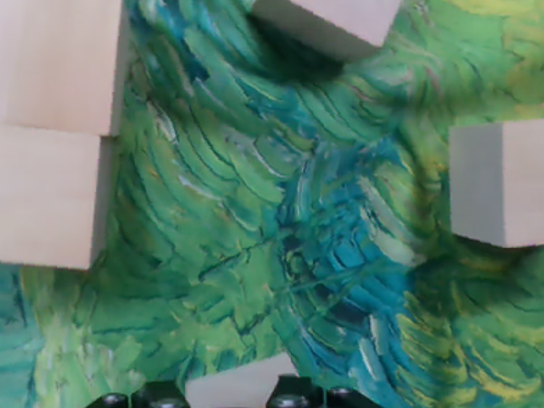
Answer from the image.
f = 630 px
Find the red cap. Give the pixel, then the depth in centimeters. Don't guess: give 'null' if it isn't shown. null
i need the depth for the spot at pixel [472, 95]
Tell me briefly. The spot at pixel [472, 95] sits about 25 centimetres away.
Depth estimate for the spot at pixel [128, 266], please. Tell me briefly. 24 centimetres, roughly.
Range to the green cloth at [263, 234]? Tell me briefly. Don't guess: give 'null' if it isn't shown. I'd say 25 centimetres.
